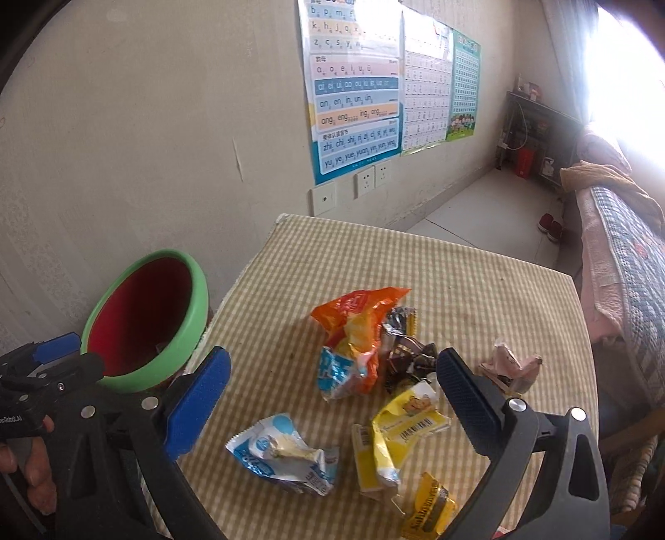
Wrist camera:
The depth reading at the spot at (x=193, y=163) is 41 cm.
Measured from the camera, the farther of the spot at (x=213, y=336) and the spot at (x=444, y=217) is the spot at (x=444, y=217).
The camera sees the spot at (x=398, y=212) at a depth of 104 cm.
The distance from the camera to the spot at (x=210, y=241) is 53 cm.
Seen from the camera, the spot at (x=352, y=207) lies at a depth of 82 cm.
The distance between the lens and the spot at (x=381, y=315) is 23 cm.
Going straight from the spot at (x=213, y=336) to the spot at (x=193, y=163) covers 34 cm.
